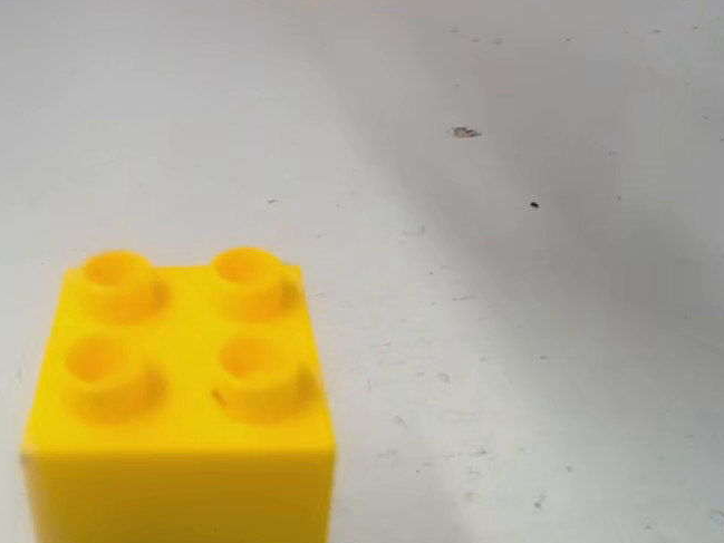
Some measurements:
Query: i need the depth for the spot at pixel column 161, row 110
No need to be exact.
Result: 29 cm
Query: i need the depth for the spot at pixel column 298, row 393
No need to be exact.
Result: 8 cm
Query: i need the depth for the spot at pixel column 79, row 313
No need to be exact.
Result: 8 cm
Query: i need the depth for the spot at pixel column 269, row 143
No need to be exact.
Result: 28 cm
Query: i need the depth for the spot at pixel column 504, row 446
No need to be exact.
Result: 18 cm
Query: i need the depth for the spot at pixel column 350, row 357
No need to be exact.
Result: 19 cm
